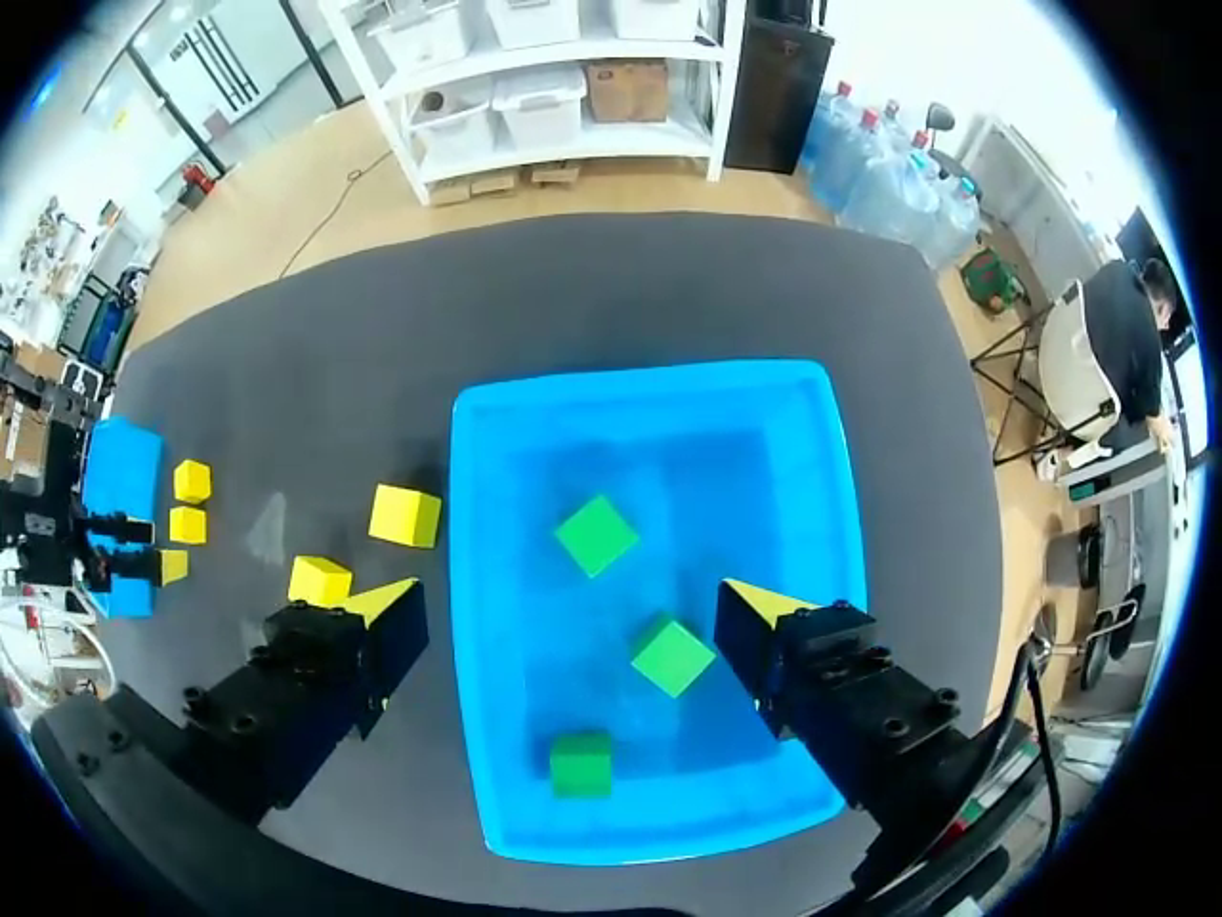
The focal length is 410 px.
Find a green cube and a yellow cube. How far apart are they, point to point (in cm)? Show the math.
Green cube: pixel (596, 533), depth ~ 18.3 cm
Yellow cube: pixel (405, 516), depth ~ 20.1 cm
Difference in the image plane ~ 10.2 cm
Depth difference = 20.1 - 18.3 = 1.8 cm
Distance = sqrt(difference in the image plane**2 + depth difference**2) = sqrt(10.2**2 + 1.8**2) = 10.4 cm
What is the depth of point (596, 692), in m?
0.193
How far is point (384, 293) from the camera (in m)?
0.283
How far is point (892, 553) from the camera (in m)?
0.197
